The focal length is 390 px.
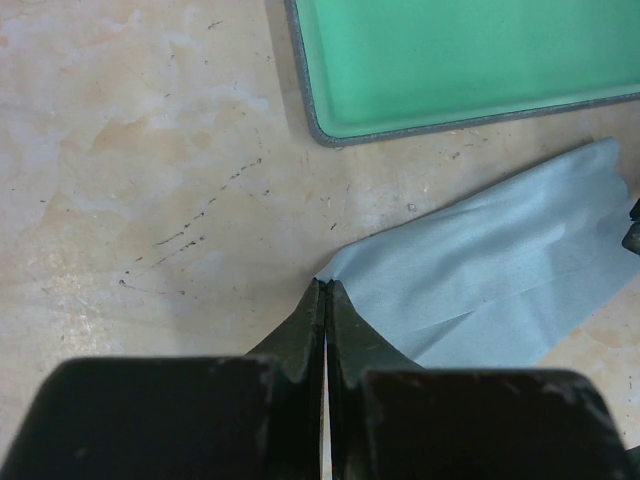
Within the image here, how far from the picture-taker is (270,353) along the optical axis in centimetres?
8.2

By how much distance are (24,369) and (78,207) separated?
0.197 ft

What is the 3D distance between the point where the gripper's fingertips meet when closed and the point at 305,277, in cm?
1.0

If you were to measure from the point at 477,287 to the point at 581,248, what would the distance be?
2.05 inches

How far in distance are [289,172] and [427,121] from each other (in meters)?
0.054

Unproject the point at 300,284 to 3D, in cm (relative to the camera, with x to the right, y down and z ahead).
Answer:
(-1.0, 1.7, 15.2)

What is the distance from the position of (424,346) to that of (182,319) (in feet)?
0.316

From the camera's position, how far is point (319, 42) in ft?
0.479

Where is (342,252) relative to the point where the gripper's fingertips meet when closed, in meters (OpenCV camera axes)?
(0.006, -0.015, 0.002)

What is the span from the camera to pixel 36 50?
0.131 meters

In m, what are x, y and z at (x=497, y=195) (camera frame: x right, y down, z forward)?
(0.071, -0.019, 0.160)

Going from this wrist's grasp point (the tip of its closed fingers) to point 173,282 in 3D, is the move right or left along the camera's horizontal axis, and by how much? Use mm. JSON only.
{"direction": "left", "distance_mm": 57}

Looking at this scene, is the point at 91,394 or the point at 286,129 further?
the point at 286,129

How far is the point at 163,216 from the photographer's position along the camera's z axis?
0.463 ft

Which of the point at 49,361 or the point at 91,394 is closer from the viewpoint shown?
the point at 91,394

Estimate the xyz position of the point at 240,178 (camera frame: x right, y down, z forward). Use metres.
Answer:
(-0.031, -0.023, 0.145)

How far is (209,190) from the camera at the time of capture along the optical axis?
14.4 cm

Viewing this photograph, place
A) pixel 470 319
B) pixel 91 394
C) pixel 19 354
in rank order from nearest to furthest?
pixel 91 394 < pixel 19 354 < pixel 470 319

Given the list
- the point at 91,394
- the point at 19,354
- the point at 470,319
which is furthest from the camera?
the point at 470,319

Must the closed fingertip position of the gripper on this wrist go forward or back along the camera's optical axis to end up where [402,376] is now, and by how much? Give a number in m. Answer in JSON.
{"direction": "back", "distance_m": 0.116}

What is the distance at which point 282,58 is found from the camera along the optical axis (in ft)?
0.477

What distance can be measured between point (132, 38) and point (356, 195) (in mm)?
98

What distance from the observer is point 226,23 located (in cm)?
14.1

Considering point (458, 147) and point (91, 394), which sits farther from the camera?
point (458, 147)

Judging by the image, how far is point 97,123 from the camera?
0.136 m

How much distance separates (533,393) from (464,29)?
0.162 metres

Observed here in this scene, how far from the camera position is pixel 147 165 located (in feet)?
0.457
